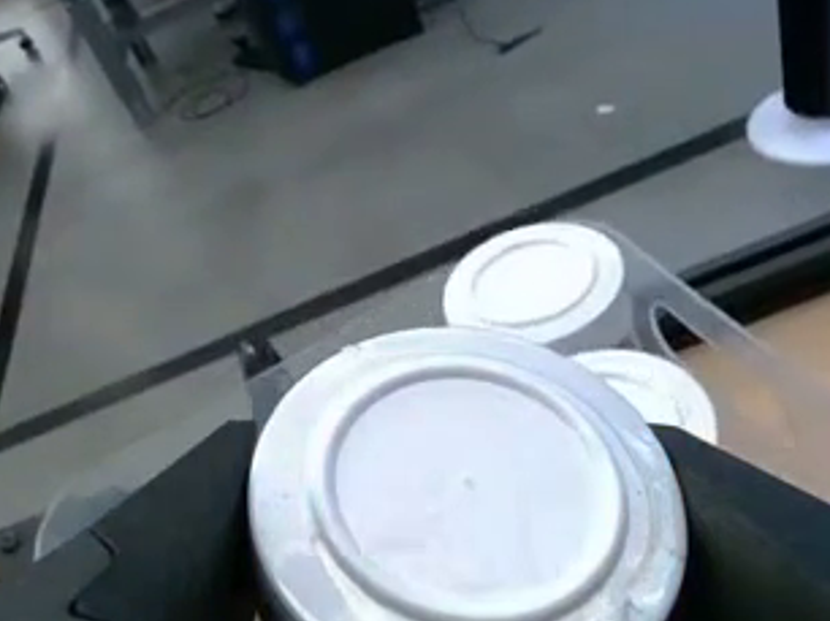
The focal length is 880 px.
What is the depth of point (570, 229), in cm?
22.2
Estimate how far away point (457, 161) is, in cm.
201.9
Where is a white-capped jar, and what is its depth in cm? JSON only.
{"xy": [467, 500], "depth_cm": 8.6}
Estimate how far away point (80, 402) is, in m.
1.911
